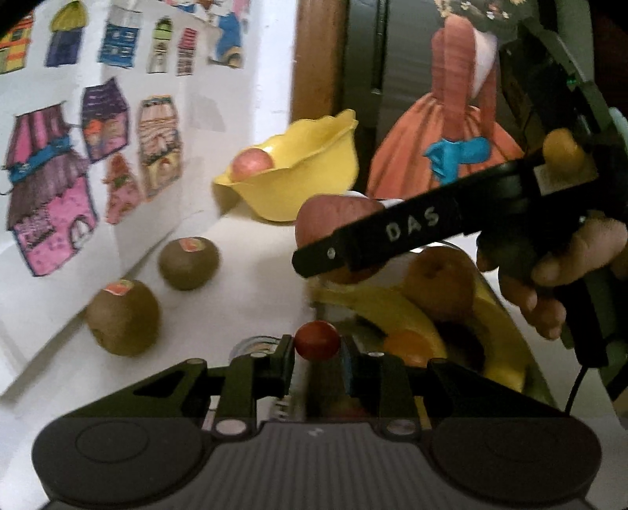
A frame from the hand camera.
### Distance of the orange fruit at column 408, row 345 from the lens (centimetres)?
15.3 centimetres.

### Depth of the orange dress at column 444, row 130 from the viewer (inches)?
28.4 inches.

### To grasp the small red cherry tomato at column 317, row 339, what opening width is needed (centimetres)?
2.1 centimetres.

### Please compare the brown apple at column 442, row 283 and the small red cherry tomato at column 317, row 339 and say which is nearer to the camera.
The small red cherry tomato.

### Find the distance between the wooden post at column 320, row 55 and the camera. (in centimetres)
43.1 centimetres.

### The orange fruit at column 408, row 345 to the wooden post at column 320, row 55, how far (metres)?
0.524 metres.

